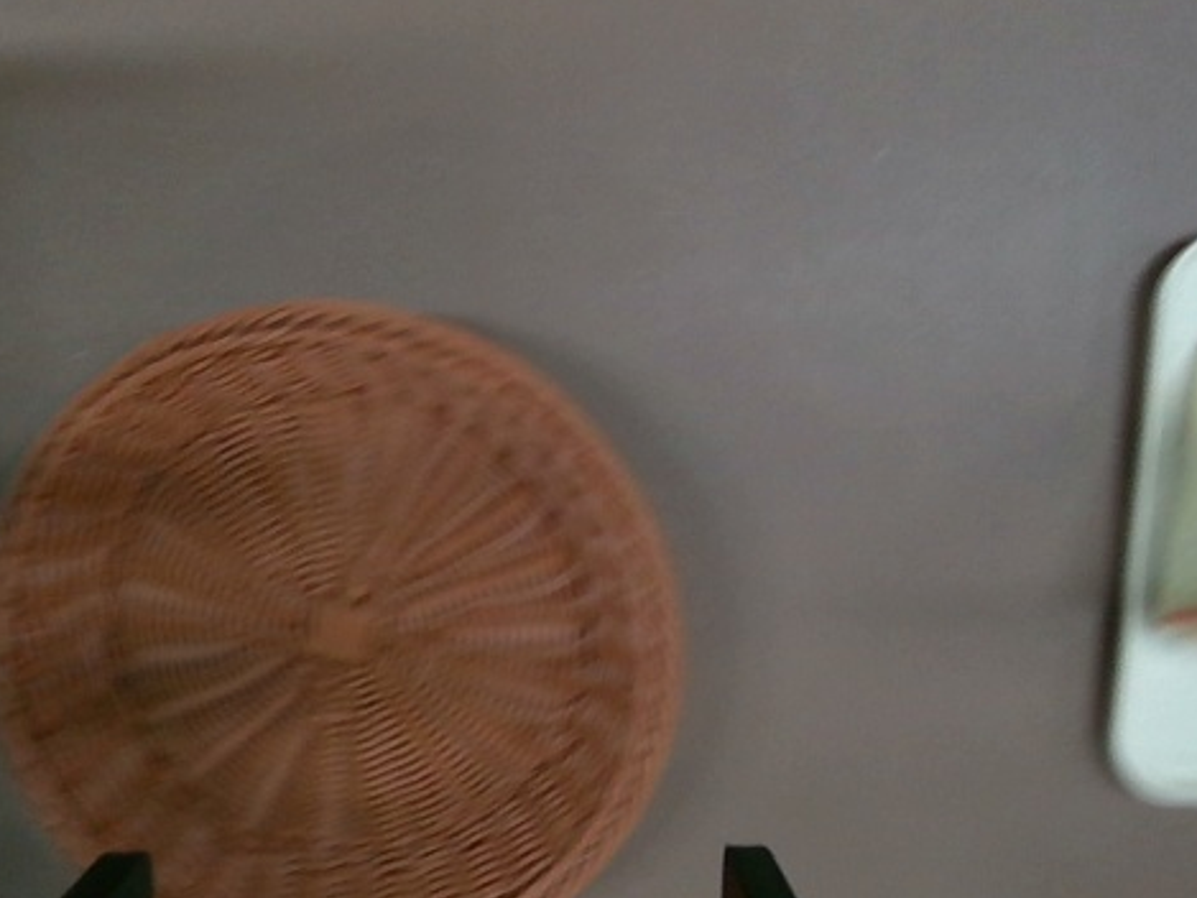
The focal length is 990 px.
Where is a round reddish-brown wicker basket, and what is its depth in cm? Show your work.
Location: (330, 618)
Edge pixels: (59, 417), (608, 859)
Span in the image = sqrt((608 - 59)^2 + (859 - 417)^2) = 705 px
True span: about 29.0 cm
Depth = focal length * true span / span in the image = 990 * 29.0 / 705 = 40.7 cm
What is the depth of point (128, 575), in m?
0.446
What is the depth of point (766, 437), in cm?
45.4
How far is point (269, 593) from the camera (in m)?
0.448
